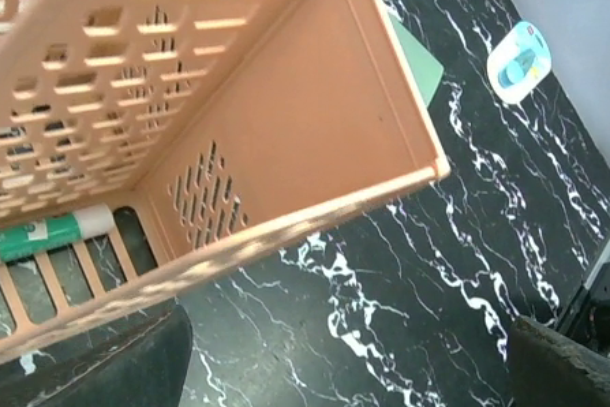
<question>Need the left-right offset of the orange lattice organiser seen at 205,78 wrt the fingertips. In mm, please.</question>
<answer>left: 66</answer>
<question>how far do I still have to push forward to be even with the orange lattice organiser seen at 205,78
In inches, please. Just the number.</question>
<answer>5.4</answer>
